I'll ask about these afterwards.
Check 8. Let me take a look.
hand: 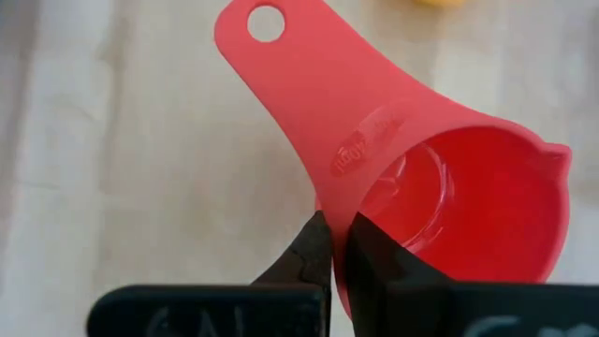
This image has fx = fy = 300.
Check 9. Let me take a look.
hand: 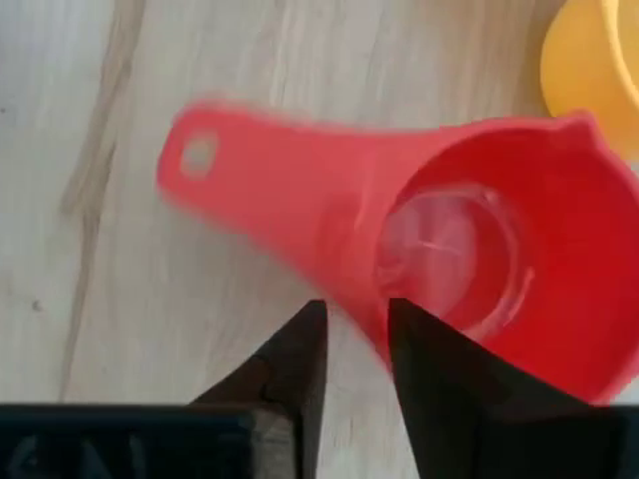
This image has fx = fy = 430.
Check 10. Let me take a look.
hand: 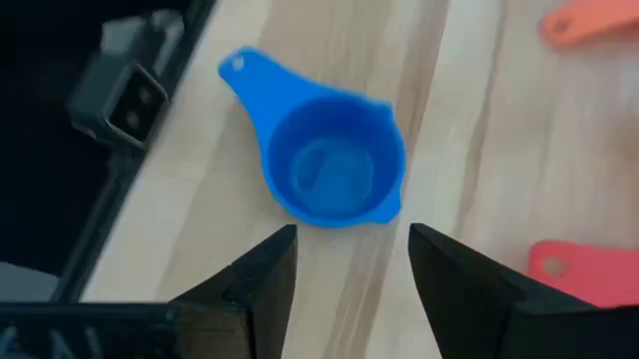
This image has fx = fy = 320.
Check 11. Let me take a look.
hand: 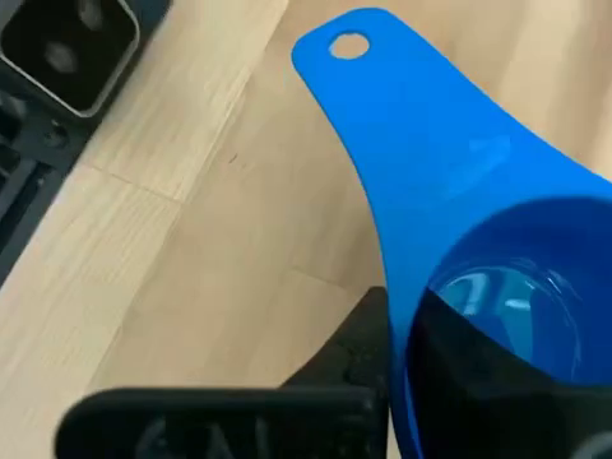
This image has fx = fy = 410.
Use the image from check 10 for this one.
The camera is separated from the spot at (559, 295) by 0.06 meters.
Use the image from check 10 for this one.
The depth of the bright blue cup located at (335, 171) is 0.23 meters.
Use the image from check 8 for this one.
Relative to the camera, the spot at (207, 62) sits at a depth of 0.18 meters.
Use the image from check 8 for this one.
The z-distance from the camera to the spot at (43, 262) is 0.17 meters.
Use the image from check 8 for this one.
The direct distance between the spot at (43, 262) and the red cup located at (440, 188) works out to 0.21 meters.
